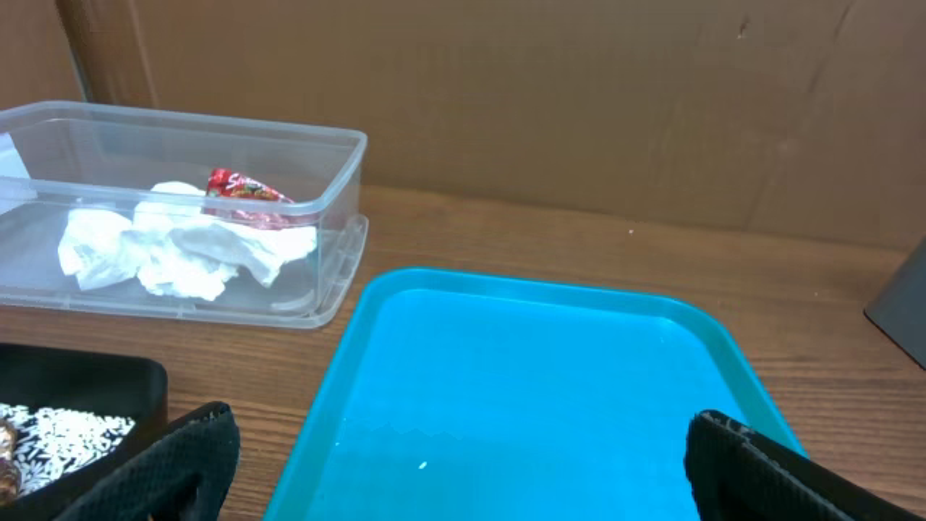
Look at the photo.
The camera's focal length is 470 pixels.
Laterally, the black tray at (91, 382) lies away from the gripper tips by 21.9 centimeters to the left.
By my estimate, the black tray is 27.3 centimeters from the camera.
